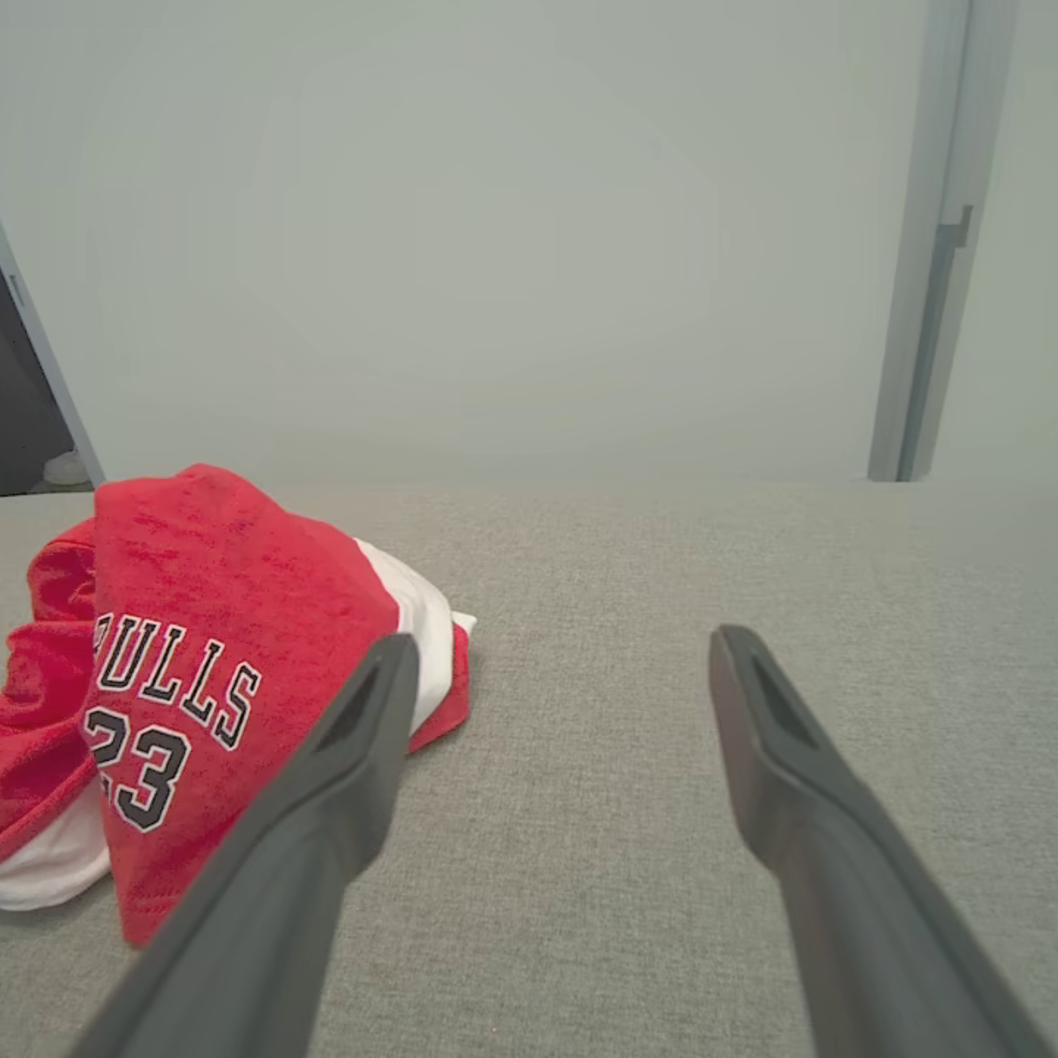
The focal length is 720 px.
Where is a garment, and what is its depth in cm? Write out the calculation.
Pixel: (219, 604)
Endpoints: (130, 941), (297, 518)
Size in the image = sqrt((297 - 130)^2 + (941 - 518)^2) = 455 px
Actual size: about 14.8 cm
Distance from the camera = focal length * actual size / size in the image = 720 * 14.8 / 455 = 23.4 cm
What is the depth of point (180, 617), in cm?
23.0
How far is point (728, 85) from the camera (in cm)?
62.3
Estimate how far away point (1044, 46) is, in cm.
56.7
